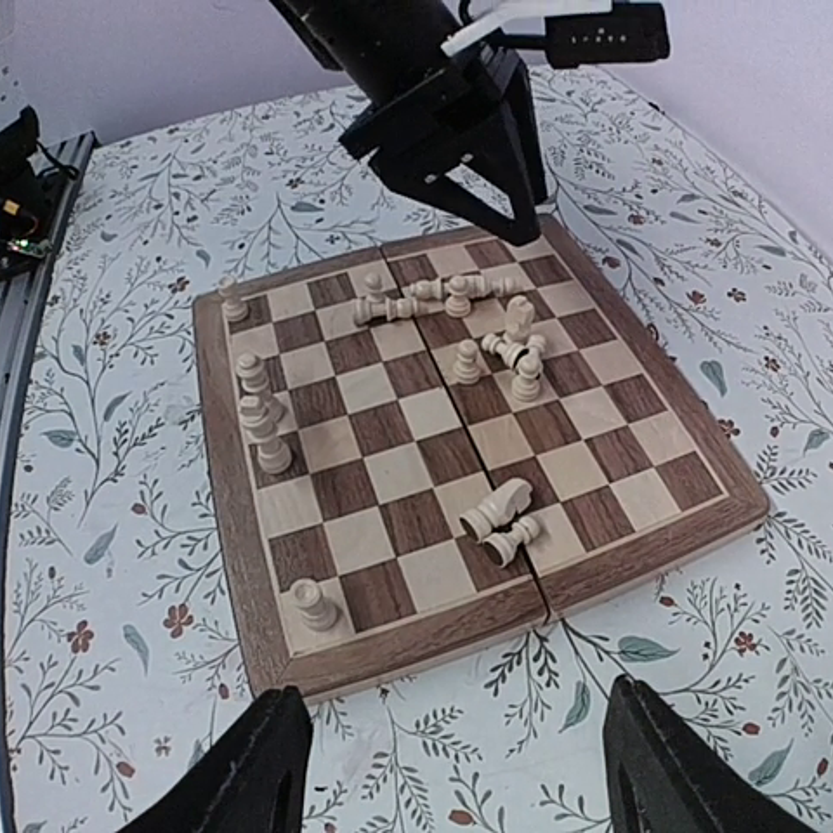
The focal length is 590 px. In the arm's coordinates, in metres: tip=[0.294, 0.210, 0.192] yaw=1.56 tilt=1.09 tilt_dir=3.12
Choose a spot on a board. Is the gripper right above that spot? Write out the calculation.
Board: pixel (637, 478)
Spot straight below the gripper: (444, 767)
Offset right in the picture ≈ 0.105 m
Offset up in the picture ≈ 0.140 m
Picture right, in the arm's axes = (cos(yaw), sin(yaw)) = (cos(1.56), sin(1.56)) = (0.011, 1.000)
Picture up, in the arm's axes = (-sin(yaw), cos(yaw)) = (-1.000, 0.011)
Move = offset right * picture right + offset up * picture up = 0.105 * (0.011, 1.000) + 0.140 * (-1.000, 0.011) = (-0.139, 0.107) m
Goal = tip + move = (0.294, 0.210) + (-0.139, 0.107) = (0.155, 0.317) m
Length of the move = sqrt((-0.139)^2 + 0.107^2) = 0.175 m
Lined up (within 0.02 m)? 0.175 >= 0.02, so no
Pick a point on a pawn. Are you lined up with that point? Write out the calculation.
Pawn: pixel (524, 530)
Spot straight below the gripper: (444, 767)
Offset right in the picture ≈ 0.039 m
Offset up in the picture ≈ 0.107 m
Picture right, in the arm's axes = (cos(yaw), sin(yaw)) = (cos(1.56), sin(1.56)) = (0.011, 1.000)
Picture up, in the arm's axes = (-sin(yaw), cos(yaw)) = (-1.000, 0.011)
Move = offset right * picture right + offset up * picture up = 0.039 * (0.011, 1.000) + 0.107 * (-1.000, 0.011) = (-0.107, 0.040) m
Goal = tip + move = (0.294, 0.210) + (-0.107, 0.040) = (0.187, 0.250) m
Length of the move = sqrt((-0.107)^2 + 0.040^2) = 0.114 m
Lined up (within 0.02 m)? 0.114 >= 0.02, so no
